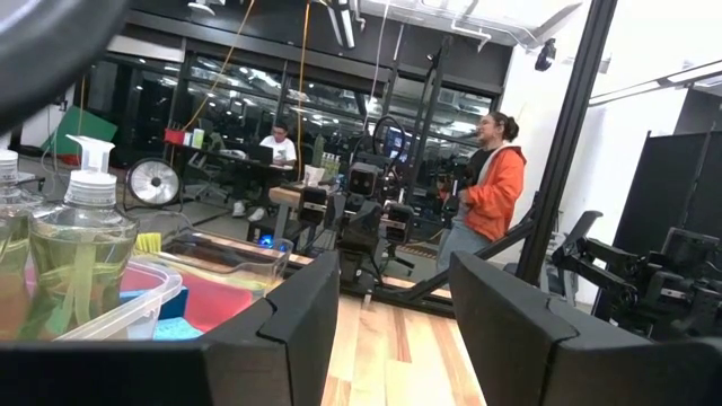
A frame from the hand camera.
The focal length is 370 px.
pixel [329, 274] distance from viewpoint: 0.09 meters
3D distance between the table at [386, 347] and pixel [165, 177]: 4.08 meters
more distant of pixel [210, 37] / the table at [386, 347]: Pixel [210, 37]
camera depth of pixel [300, 44]: 4.51 meters
